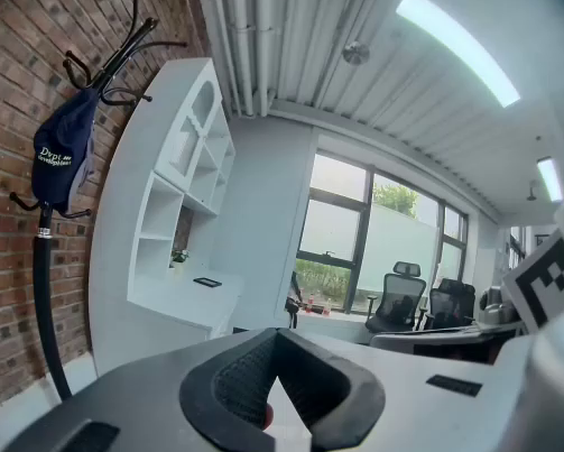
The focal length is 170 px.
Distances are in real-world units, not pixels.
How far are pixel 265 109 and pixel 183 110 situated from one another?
1.368 metres

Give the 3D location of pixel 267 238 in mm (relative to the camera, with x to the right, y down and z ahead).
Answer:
(-156, 131, 1803)

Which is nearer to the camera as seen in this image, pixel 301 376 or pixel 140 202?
pixel 301 376

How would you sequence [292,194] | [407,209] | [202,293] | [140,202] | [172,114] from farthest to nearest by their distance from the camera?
[407,209] > [292,194] > [202,293] > [172,114] > [140,202]

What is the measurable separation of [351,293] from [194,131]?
2363 millimetres

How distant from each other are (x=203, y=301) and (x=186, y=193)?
57.1 cm

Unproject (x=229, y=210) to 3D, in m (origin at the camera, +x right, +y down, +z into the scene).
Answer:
(-0.566, -0.177, 1.780)

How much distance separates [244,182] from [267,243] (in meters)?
0.730

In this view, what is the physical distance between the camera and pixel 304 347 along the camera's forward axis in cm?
7.4

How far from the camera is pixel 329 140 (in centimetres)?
216.0

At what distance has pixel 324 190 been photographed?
2.297 metres

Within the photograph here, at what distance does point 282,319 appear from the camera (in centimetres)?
170.5

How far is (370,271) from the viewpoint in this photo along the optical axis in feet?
7.275

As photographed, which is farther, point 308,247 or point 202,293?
point 308,247

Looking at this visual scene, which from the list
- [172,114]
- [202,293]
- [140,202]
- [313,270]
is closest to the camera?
[140,202]

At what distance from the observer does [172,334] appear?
0.457m

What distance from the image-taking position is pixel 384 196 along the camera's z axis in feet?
7.940

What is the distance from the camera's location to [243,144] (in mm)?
1912

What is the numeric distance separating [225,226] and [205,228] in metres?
0.300

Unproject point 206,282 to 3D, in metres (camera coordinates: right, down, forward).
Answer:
(-0.473, 0.346, 0.961)

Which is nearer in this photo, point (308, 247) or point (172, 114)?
point (172, 114)

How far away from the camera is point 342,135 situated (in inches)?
82.82

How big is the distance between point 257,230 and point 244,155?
35.10 inches
